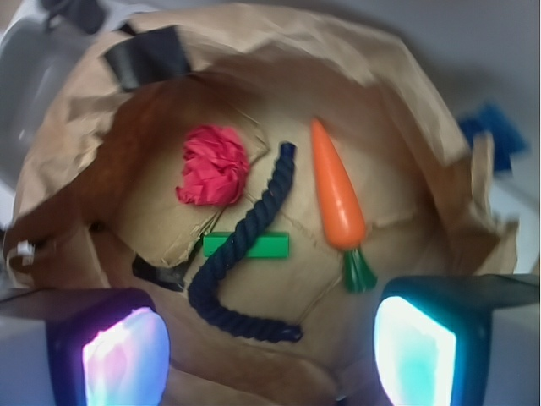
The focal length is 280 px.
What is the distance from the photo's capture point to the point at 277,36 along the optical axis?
0.13m

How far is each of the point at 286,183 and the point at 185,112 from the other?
0.11m

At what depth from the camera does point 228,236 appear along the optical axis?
0.627 feet

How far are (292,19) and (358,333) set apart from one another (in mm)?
221

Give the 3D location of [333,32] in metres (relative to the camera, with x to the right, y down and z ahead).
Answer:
(0.036, -0.082, 0.127)

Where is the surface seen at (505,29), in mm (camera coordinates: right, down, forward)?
(201, -144, 193)

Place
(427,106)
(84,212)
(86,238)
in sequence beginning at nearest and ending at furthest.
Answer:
(427,106) < (86,238) < (84,212)

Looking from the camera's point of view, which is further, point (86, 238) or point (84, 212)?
point (84, 212)

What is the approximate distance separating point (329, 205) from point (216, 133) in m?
0.10

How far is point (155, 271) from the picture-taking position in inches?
9.07

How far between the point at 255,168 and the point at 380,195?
100 mm

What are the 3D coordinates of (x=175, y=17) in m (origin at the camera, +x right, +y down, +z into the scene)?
(-0.041, -0.094, 0.133)

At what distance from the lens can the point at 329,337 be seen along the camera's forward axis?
221mm

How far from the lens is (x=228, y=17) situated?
134mm

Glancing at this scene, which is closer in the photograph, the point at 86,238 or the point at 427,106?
the point at 427,106

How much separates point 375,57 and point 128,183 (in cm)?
20.9

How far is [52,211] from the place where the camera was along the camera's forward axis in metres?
0.14

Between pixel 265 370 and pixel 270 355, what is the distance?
12 mm

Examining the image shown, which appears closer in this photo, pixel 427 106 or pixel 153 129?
pixel 427 106

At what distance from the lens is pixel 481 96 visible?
0.20 m

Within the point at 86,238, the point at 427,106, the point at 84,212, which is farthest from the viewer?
the point at 84,212

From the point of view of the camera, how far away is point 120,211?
0.24 m

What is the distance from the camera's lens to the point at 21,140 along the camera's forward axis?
1.138 ft
